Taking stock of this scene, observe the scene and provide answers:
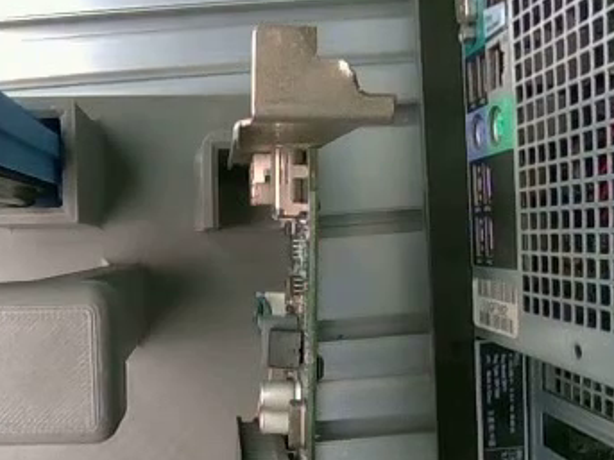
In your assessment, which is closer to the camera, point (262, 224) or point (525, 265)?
point (525, 265)

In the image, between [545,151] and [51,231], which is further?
[51,231]

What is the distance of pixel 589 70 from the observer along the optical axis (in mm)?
184

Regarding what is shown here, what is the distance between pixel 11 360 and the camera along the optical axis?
0.118m

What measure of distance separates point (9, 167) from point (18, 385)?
0.218 ft

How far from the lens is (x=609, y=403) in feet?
0.586

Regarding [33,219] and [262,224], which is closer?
[33,219]

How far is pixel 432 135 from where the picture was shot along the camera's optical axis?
259 mm

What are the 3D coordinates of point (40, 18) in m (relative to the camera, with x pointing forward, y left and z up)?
(0.260, 0.098, 0.078)

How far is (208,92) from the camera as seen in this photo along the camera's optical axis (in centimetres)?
26.7

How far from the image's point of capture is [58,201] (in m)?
0.219

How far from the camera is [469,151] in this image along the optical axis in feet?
0.848

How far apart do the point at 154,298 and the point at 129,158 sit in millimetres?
52

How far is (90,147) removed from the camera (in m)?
0.236

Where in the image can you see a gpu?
(290,346)

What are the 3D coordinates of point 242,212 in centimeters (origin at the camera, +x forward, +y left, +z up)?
(26.2, 2.4, 0.6)

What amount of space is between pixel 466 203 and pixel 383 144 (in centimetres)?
3.8

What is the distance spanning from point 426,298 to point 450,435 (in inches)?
2.07
